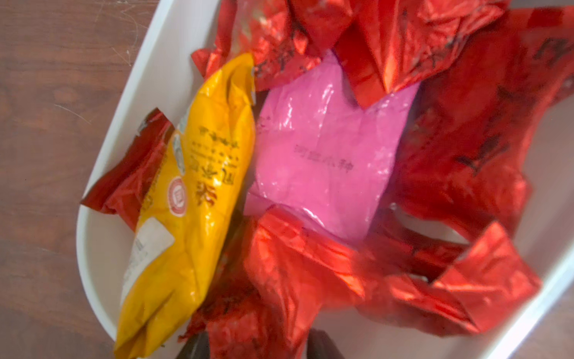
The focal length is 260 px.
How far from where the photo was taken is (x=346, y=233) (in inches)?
4.48

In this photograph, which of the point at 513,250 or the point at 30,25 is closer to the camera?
the point at 513,250

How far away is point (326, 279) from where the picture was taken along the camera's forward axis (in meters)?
0.093

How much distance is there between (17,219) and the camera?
0.702 ft

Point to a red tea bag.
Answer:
(243, 308)

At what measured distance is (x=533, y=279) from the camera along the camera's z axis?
0.084 meters

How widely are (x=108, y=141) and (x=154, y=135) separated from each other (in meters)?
0.021

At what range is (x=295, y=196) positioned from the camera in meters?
0.113

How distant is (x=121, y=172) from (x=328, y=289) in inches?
3.98

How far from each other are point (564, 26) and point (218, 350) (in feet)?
0.527

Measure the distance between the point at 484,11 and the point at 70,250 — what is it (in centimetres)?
29.8

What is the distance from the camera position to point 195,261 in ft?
0.281

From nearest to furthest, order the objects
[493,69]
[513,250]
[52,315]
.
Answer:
[513,250], [493,69], [52,315]

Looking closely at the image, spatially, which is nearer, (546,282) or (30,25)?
(546,282)

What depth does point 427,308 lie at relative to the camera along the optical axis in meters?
0.086

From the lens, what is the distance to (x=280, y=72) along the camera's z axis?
103 millimetres

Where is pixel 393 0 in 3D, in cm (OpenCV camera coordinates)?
(3.9, -6.2, 10.5)

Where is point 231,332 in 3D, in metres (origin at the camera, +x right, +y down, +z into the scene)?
(-0.022, 0.055, 0.095)
